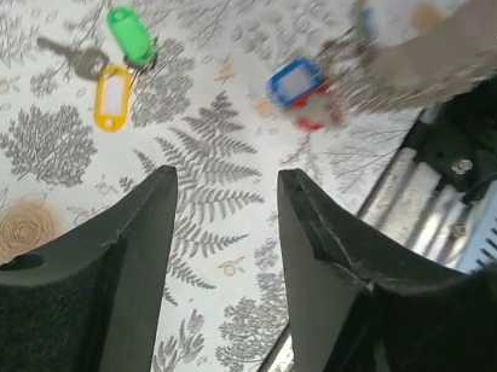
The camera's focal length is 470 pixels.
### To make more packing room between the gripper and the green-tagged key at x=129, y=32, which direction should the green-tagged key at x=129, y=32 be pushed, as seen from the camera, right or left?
left

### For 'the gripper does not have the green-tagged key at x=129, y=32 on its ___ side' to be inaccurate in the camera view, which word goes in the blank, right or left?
left

